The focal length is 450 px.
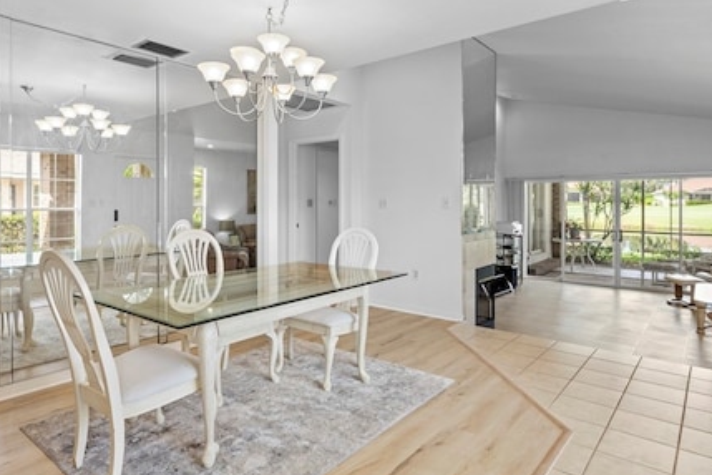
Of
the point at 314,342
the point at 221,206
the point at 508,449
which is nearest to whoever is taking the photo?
the point at 508,449

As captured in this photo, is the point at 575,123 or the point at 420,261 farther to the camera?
the point at 575,123

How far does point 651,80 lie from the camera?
207 inches

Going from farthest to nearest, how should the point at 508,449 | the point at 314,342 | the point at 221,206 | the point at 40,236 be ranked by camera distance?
the point at 221,206
the point at 314,342
the point at 40,236
the point at 508,449

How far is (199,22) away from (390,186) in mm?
2912

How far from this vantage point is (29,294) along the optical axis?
2955mm

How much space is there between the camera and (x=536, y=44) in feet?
15.3

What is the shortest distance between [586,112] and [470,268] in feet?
15.8

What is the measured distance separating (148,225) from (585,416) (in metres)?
3.42

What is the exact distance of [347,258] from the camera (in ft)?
12.6

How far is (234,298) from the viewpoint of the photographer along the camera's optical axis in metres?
2.39

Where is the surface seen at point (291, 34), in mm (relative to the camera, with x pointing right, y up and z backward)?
(-485, 1498, -3178)

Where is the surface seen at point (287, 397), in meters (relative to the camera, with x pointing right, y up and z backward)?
(-0.44, -0.99, -2.80)

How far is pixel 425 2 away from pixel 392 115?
2480mm

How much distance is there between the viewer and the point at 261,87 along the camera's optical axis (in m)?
3.57

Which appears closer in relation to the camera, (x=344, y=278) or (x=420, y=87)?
(x=344, y=278)

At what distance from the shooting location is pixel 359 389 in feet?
9.72

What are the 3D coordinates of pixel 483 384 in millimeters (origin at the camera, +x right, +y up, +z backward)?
(856, -994, -3163)

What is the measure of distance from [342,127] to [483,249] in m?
2.22

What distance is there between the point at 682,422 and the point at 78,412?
3.19 m

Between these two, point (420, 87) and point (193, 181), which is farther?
point (420, 87)

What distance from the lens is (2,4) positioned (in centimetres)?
249

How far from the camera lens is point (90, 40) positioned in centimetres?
311
